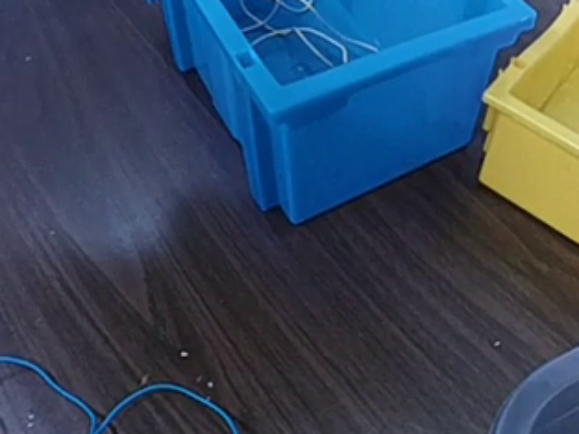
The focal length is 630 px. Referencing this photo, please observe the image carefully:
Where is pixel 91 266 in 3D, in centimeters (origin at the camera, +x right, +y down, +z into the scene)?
(-11.5, 2.9, 35.2)

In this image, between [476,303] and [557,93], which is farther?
[557,93]

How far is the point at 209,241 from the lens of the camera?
358mm

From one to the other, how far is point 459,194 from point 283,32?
0.184m

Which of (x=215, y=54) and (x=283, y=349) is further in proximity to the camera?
(x=215, y=54)

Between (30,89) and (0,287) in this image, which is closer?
(0,287)

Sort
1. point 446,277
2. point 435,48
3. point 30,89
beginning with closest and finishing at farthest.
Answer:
point 435,48 → point 446,277 → point 30,89

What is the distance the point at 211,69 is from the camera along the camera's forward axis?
380 mm

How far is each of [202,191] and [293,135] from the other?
103mm

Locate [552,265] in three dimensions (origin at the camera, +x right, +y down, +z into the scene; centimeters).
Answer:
(14.9, 2.9, 33.5)

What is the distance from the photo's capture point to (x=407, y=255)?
1.132 feet

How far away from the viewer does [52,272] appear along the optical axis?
1.150ft

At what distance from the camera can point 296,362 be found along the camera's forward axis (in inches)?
12.33

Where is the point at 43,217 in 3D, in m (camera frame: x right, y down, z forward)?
(-0.154, 0.001, 0.373)

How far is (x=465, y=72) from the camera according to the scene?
31.8 centimetres

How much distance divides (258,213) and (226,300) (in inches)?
2.28

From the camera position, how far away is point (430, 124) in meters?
0.344

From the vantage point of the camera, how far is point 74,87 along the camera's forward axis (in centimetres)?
43.6

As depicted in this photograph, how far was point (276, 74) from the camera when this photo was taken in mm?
425

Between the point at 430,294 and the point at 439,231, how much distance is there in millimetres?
42

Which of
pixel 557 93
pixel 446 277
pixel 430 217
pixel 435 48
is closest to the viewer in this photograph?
pixel 435 48

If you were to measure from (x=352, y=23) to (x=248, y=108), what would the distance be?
0.199 m

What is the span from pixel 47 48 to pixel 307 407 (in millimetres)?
342
